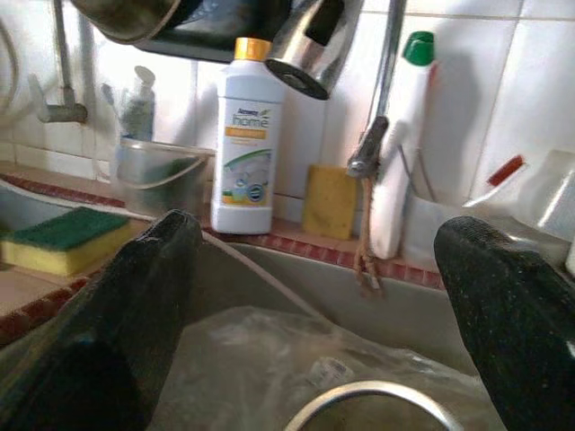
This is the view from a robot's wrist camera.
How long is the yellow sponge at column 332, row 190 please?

87 mm

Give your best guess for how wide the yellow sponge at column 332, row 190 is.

61 mm

